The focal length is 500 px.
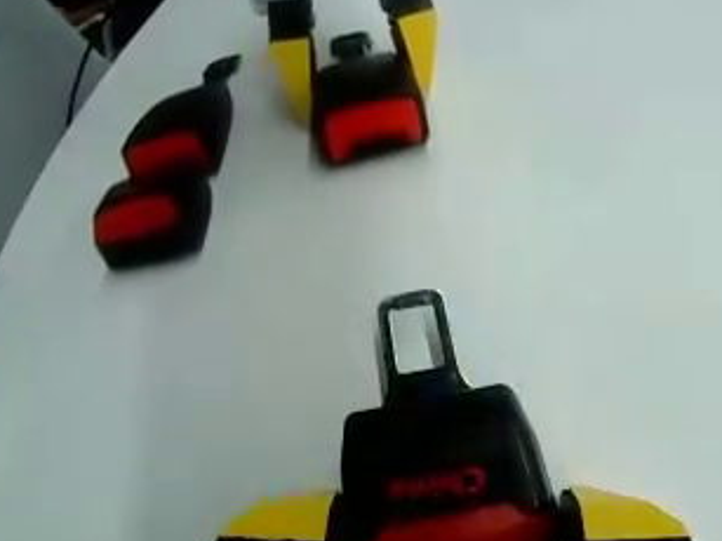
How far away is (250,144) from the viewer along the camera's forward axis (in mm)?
264

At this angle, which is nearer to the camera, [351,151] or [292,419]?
[292,419]

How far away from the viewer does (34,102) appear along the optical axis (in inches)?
13.97

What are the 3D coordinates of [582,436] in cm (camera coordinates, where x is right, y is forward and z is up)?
(6.2, 12.7, -4.8)

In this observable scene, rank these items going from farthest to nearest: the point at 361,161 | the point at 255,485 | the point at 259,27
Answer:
the point at 259,27, the point at 361,161, the point at 255,485

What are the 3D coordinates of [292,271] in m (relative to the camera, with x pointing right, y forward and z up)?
(-0.027, 0.194, 0.000)

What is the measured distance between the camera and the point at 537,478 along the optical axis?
104 mm

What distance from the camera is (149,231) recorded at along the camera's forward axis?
200 mm

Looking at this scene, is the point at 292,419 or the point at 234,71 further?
the point at 234,71

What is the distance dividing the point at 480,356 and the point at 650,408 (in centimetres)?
5.6

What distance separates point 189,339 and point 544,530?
0.461 feet

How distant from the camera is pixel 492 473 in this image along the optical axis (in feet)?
0.347

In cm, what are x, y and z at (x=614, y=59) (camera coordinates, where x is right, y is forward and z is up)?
(15.4, 26.3, 13.5)

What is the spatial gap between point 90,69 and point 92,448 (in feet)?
1.335

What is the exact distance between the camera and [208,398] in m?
0.163

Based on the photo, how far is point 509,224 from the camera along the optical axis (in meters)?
0.187

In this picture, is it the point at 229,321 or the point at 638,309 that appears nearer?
the point at 638,309

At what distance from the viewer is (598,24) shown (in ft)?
0.989

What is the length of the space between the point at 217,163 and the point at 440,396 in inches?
6.91

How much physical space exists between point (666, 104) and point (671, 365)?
0.166 m

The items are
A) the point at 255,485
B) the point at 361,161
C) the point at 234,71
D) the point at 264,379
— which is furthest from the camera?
the point at 234,71

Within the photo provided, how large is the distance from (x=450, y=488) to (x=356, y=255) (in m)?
0.106

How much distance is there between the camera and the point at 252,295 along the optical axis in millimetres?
190
